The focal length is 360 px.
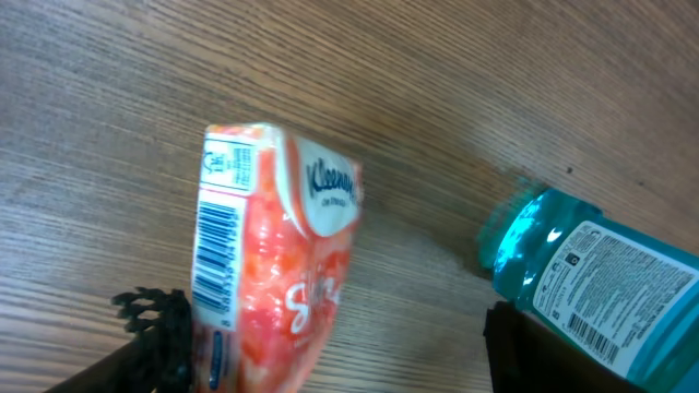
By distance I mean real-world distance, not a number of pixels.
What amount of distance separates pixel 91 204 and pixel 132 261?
0.112ft

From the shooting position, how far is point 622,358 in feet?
0.508

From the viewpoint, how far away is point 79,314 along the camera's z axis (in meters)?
0.181

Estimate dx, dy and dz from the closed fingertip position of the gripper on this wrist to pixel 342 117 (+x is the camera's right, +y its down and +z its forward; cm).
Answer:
(-0.3, -7.4, 8.6)

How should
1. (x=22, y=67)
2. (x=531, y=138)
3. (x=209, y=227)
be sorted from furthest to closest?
(x=531, y=138) → (x=22, y=67) → (x=209, y=227)

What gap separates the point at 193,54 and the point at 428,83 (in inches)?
4.51

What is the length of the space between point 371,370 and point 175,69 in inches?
8.63

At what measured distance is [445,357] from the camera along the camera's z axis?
26.0cm

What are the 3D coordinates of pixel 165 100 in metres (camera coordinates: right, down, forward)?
(-0.083, -0.043, 0.158)

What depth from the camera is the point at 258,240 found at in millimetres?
79

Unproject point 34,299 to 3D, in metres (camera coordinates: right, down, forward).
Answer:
(-0.156, 0.051, 0.173)

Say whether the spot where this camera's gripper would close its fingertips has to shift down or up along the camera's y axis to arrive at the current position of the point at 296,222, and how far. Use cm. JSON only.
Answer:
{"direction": "up", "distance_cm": 2.8}

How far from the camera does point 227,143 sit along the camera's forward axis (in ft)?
0.259

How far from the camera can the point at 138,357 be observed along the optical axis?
6.6 centimetres

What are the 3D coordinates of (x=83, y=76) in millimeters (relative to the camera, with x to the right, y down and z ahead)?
(-112, -50, 147)

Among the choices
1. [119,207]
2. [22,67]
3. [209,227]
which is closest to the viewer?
[209,227]

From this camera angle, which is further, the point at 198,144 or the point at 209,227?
the point at 198,144

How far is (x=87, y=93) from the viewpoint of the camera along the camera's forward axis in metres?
0.149

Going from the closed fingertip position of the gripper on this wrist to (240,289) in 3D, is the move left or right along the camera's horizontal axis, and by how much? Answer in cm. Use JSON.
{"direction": "left", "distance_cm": 2.4}

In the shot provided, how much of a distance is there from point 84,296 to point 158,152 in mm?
86

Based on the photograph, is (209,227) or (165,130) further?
(165,130)

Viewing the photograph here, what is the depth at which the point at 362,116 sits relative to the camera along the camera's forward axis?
183 millimetres

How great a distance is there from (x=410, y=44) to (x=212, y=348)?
0.159 m

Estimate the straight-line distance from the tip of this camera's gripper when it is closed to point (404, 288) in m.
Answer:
0.140

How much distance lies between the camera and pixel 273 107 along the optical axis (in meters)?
0.171

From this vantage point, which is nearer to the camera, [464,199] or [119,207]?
[119,207]

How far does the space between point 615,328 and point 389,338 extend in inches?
5.09
